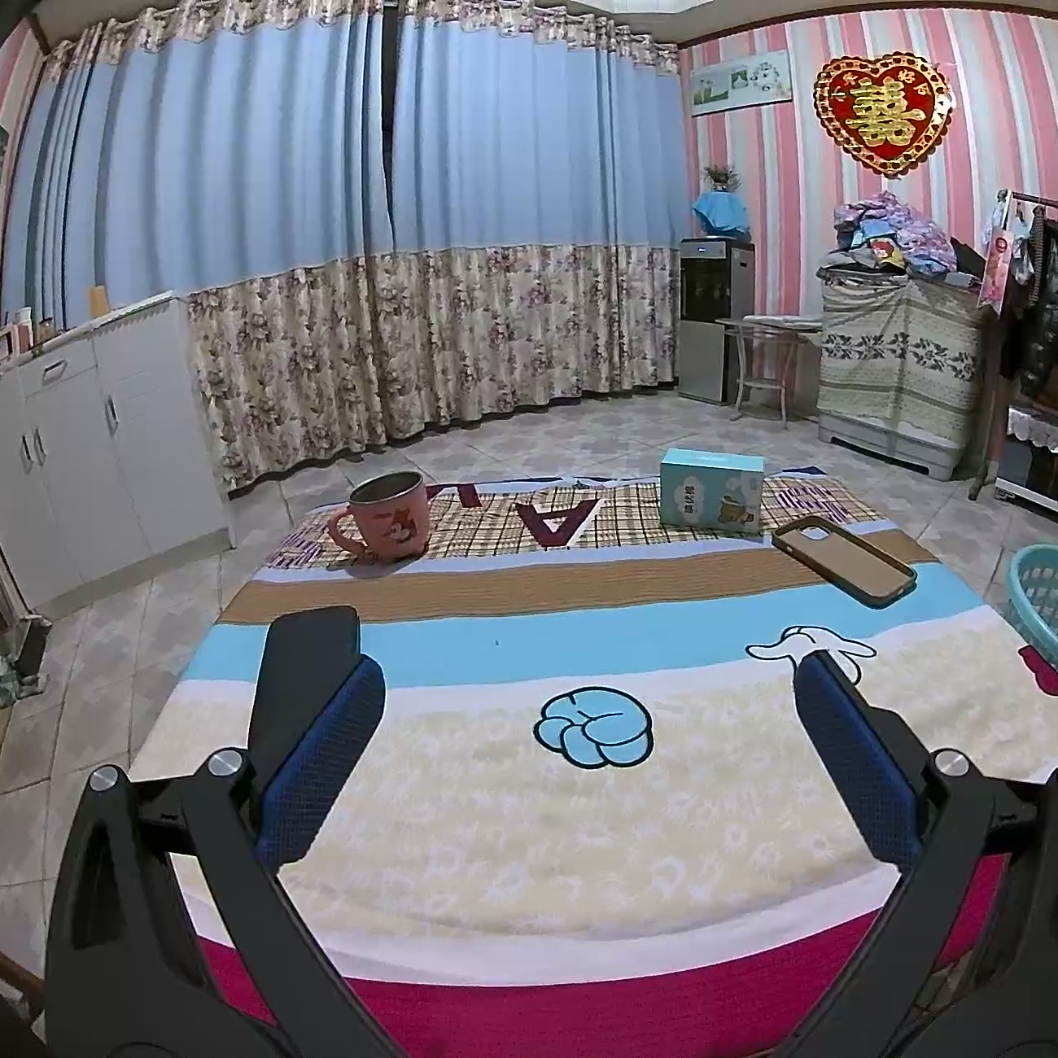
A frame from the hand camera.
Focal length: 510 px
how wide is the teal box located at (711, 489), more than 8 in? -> No
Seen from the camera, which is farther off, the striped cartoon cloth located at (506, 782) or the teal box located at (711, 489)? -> The teal box
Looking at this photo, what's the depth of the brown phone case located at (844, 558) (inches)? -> 17.5 in
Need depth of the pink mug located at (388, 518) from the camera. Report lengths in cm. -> 44.6 cm
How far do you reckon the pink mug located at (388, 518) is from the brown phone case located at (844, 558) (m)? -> 0.438 m
